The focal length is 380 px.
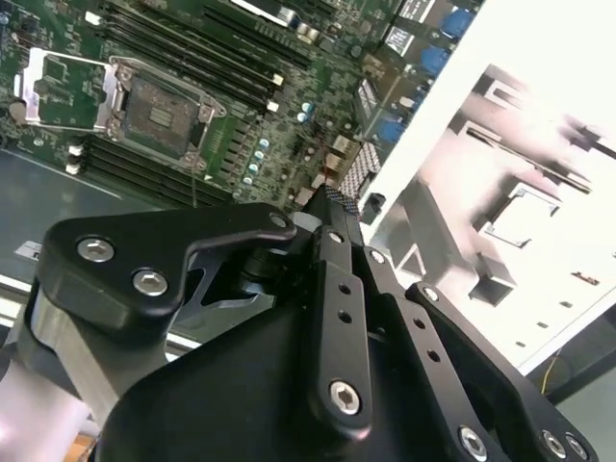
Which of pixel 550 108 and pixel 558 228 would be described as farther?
pixel 558 228

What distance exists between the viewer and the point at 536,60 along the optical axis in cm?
31.5

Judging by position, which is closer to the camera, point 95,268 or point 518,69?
point 95,268

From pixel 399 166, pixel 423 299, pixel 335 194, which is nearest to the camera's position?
pixel 423 299

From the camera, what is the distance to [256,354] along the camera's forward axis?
0.075 meters

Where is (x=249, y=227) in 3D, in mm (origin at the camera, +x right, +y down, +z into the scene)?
(-16, 0, 105)

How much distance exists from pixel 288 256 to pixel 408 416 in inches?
2.14

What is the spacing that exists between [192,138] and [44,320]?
0.292m

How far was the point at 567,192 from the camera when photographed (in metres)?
0.371

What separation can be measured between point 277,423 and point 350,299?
3.5cm

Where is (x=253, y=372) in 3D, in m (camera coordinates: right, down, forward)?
(-0.010, 0.027, 0.071)

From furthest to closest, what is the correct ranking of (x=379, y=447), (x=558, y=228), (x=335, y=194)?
(x=558, y=228) → (x=335, y=194) → (x=379, y=447)

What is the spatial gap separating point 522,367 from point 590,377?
1.600 meters

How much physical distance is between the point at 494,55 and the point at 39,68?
30.3 centimetres

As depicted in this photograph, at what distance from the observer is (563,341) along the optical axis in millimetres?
486

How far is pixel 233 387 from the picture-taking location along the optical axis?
0.066 metres

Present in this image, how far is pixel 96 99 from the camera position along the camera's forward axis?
0.332m

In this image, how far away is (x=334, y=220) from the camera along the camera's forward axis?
0.470 ft

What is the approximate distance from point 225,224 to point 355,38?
25.4 cm

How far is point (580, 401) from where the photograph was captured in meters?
1.728

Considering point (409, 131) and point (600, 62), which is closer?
point (409, 131)

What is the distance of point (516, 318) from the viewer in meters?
0.473

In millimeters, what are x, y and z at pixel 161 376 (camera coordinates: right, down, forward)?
(-24, 24, 62)
